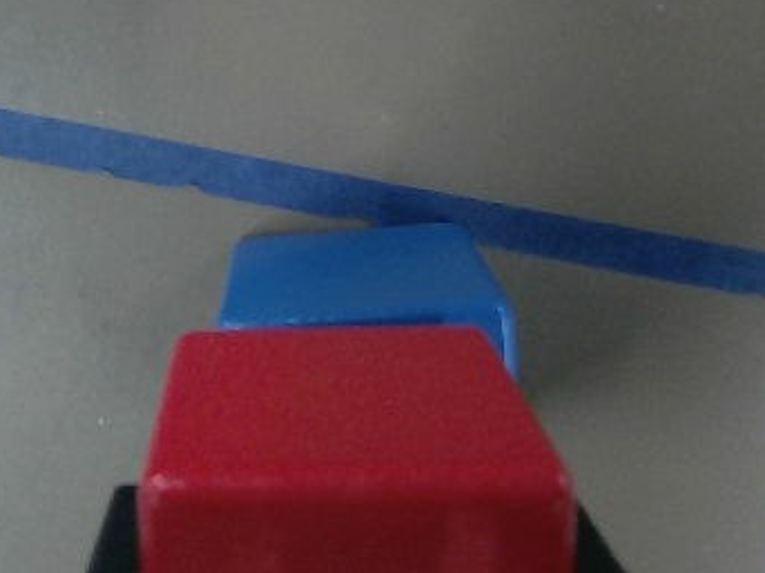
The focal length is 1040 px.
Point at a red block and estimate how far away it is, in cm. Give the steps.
Pixel: (357, 500)
Opposite edges: (141, 512), (574, 512)
Size in pixels = 574 - 141 = 433 px
Physical size ≈ 5.0 cm
Depth = focal length × physical size / size in pixels = 1040 × 5.0 / 433 = 12.0 cm
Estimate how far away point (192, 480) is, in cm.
11.9
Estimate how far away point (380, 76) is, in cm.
21.2
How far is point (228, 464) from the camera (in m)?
0.12
